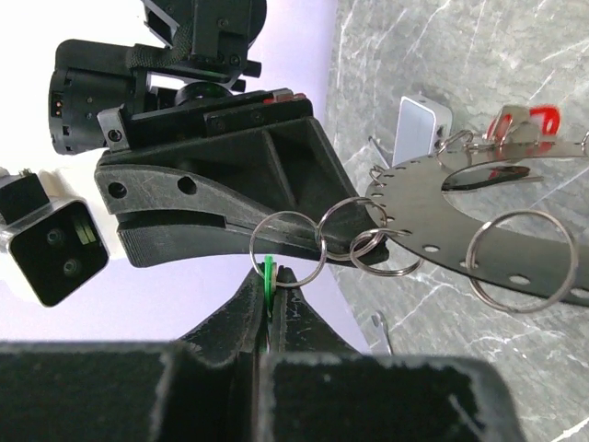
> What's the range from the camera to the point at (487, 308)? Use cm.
43.7 cm
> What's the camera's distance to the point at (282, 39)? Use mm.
700 mm
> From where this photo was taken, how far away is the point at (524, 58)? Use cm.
33.4 cm
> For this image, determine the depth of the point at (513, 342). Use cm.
40.7 cm
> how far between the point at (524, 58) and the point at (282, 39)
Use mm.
462 mm
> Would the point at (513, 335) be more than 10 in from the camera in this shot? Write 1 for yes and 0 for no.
1
